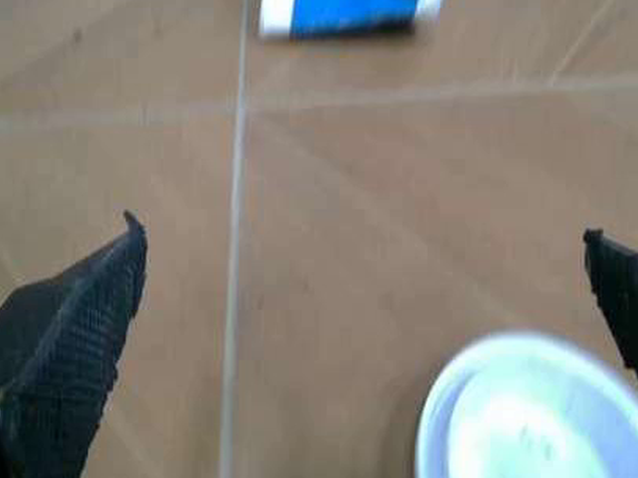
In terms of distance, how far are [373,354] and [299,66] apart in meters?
0.158

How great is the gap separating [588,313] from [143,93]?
0.260 metres

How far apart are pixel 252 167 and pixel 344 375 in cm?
10.6

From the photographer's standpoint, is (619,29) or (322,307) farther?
(619,29)

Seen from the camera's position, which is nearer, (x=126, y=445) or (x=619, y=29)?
(x=126, y=445)

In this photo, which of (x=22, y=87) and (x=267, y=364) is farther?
(x=22, y=87)

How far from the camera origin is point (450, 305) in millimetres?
231

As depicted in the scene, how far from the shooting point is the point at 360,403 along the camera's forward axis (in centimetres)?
21.0

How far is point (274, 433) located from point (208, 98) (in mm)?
166

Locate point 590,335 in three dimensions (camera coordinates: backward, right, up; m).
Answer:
(-0.221, 0.118, -0.032)

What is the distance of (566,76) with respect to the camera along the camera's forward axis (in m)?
0.308

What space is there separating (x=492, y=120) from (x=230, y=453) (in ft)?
0.652

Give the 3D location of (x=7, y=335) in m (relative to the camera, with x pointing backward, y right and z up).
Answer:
(-0.080, -0.050, -0.012)

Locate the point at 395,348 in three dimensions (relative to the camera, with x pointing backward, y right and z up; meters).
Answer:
(-0.222, 0.033, -0.036)

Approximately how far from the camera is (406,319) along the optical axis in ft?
0.749

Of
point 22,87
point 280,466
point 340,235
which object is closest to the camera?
point 280,466

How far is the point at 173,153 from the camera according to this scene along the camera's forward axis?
0.928 feet

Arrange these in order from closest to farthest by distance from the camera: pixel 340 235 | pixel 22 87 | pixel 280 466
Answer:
1. pixel 280 466
2. pixel 340 235
3. pixel 22 87

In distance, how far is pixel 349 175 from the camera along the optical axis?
0.272 metres

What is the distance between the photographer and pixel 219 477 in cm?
19.6

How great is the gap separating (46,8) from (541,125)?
0.337 metres

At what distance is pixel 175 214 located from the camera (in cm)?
26.1

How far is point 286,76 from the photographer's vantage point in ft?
1.030
